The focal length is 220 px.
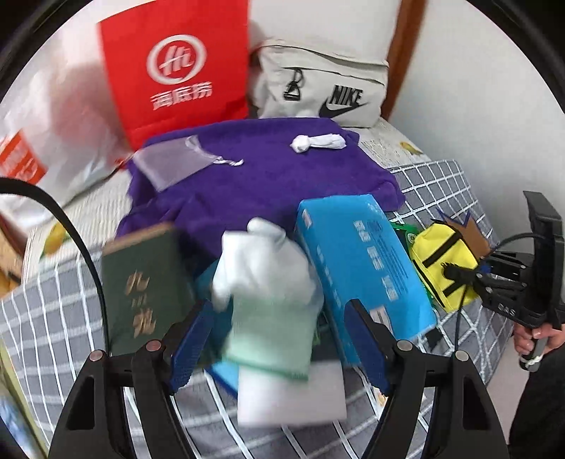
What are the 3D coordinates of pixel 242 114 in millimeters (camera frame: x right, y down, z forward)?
(-64, -234, 336)

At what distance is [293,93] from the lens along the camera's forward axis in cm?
31.1

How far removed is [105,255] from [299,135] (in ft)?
1.094

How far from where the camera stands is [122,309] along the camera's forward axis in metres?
0.124

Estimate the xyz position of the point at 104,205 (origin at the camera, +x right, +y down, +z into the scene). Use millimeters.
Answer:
(-262, -60, 245)

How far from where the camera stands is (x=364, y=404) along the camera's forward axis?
15.3 cm

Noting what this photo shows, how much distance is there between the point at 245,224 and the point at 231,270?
0.064 meters

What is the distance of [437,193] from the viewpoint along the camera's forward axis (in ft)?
1.059

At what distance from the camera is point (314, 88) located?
311 mm

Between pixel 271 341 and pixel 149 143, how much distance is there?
32.6 centimetres

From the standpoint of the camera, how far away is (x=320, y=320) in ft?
0.646

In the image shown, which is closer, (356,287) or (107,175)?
(356,287)

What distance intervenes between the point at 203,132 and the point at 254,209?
6.82 inches

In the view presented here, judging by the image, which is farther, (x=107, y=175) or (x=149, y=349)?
(x=107, y=175)

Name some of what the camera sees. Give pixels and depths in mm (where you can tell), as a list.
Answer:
- sheer drawstring pouch [170,162]: 254 mm
- beige Nike bag [325,88]: 315 mm
- green book [141,286]: 135 mm
- white plastic bag [39,141]
- small white cloth roll [318,142]: 323 mm
- blue tissue pack [364,261]: 170 mm

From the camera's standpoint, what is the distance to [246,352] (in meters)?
0.132

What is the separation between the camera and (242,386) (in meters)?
0.122

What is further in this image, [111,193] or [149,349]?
[111,193]
